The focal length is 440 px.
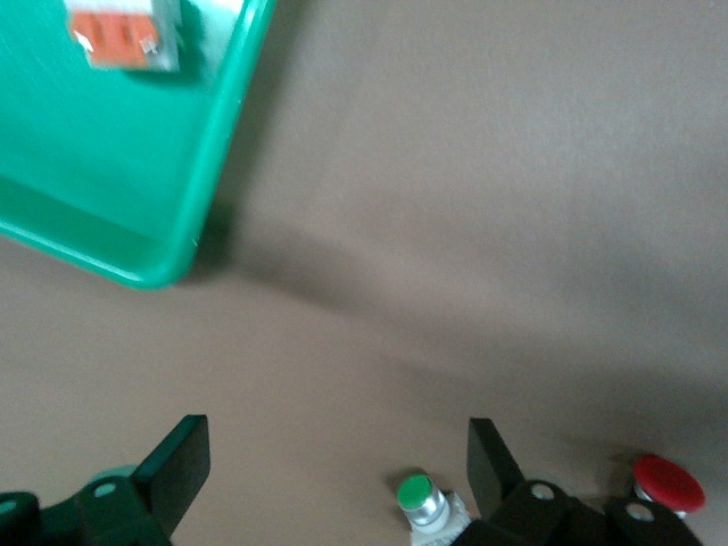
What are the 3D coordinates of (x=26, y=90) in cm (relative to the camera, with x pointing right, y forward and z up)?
(-17.1, 22.0, 9.4)

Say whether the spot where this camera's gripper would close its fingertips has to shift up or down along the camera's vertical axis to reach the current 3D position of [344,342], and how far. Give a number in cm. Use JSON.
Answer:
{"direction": "up", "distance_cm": 2.3}

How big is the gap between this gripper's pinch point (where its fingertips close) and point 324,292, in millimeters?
104

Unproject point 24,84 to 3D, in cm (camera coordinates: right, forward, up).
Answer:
(-17.1, 21.9, 9.7)

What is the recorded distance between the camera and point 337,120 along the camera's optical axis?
220 mm

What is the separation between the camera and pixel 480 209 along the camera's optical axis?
232 millimetres

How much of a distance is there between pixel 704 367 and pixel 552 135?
0.169 metres

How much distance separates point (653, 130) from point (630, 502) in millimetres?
187

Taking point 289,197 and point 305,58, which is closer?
point 305,58

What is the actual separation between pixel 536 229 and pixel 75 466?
0.341 meters

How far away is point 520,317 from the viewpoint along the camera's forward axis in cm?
25.3

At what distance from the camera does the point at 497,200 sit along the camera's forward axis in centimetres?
23.0

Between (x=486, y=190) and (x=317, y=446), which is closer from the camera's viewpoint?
(x=486, y=190)

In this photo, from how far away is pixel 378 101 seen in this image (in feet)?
0.708

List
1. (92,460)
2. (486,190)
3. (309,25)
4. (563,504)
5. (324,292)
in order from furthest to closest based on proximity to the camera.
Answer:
(92,460)
(324,292)
(486,190)
(309,25)
(563,504)

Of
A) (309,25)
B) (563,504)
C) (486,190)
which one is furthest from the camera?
(486,190)

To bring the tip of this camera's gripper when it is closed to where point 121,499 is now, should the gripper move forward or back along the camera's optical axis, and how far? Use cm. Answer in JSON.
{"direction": "back", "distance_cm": 6.4}

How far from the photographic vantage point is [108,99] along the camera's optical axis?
219mm

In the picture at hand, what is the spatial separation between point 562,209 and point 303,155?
5.43 inches

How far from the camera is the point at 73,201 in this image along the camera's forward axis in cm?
23.8

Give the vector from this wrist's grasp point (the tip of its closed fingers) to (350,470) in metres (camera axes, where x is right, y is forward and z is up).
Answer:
(-0.001, 0.133, -0.068)

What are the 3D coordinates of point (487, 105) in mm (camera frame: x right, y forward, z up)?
(59, 214, 84)

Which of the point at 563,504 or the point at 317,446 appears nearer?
the point at 563,504

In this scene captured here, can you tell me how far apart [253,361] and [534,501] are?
20.1 centimetres

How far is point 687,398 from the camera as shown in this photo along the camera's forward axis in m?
0.266

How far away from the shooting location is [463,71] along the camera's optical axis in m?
0.210

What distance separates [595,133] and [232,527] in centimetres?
34.6
